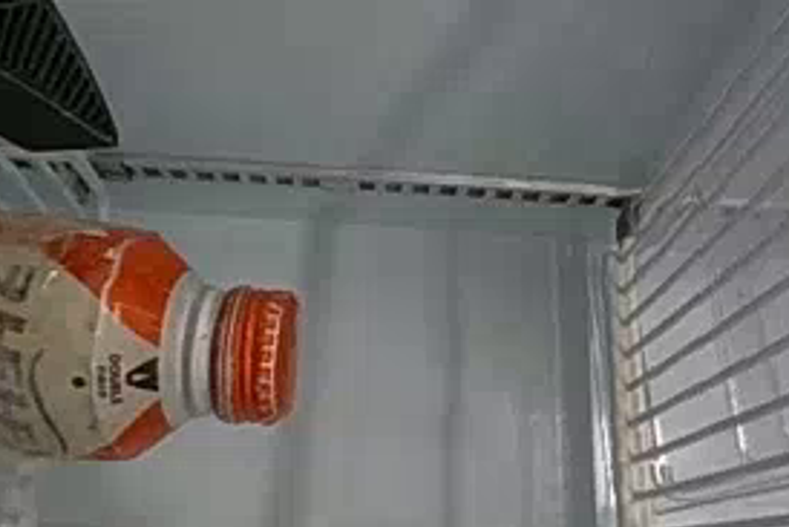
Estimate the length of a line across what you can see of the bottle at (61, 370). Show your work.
True size ≈ 6.0 cm
Opposite edges: (57, 456), (68, 220)
Size in pixels = √((68 − 57)² + (456 − 220)²) = 236 px
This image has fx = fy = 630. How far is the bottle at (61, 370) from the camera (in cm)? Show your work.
Distance from the camera = focal length × true size / size in pixels = 630 × 6.0 / 236 = 16.0 cm
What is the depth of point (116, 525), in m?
0.30
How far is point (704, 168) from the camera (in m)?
0.25
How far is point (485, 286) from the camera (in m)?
0.34
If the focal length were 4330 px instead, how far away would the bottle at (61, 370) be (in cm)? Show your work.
Distance from the camera = focal length × true size / size in pixels = 4330 × 6.0 / 236 = 110.1 cm
